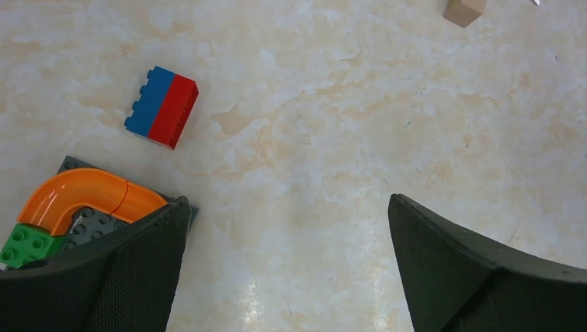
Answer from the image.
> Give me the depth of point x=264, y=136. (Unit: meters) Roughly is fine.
Roughly 0.34 m from the viewpoint.
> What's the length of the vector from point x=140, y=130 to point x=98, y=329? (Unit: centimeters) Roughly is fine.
My estimate is 24 cm.
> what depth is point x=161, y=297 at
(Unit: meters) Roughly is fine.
Close to 0.12 m.
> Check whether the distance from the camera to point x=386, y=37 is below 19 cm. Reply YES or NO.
NO
